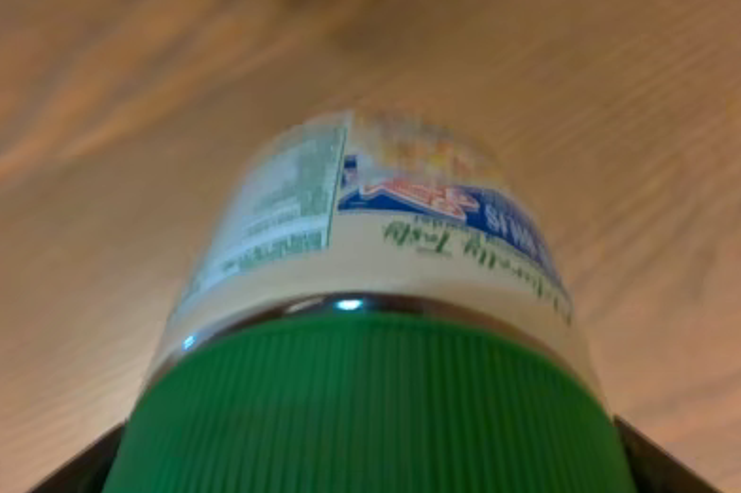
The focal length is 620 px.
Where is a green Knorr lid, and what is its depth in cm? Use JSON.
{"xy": [365, 452], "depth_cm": 5.1}
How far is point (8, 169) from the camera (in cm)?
24.4
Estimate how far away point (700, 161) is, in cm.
26.7
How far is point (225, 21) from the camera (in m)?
0.24
